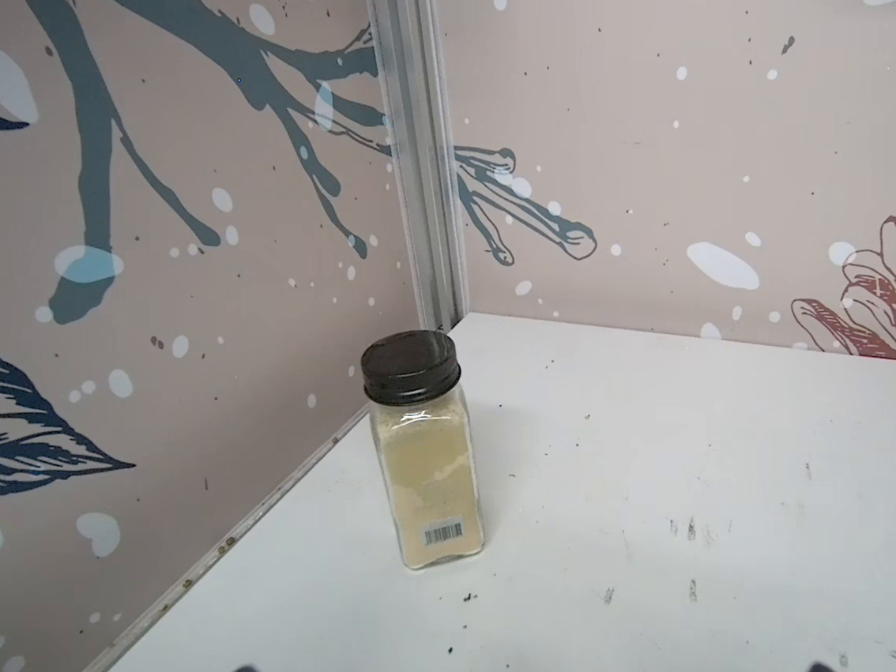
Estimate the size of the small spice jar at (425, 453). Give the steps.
Physical span ≈ 10.7 cm
Edges: (404, 332), (444, 559)
Apparent span = √((444 - 404)² + (559 - 332)²) = 230 px
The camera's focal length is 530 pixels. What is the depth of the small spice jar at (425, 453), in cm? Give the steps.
Depth = focal length × physical span / apparent span = 530 × 10.7 / 230 = 24.7 cm
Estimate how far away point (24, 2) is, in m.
0.23
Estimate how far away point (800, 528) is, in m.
0.28
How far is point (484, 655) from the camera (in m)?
0.23
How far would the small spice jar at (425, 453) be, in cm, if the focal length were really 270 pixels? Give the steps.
Depth = focal length × physical span / apparent span = 270 × 10.7 / 230 = 12.6 cm
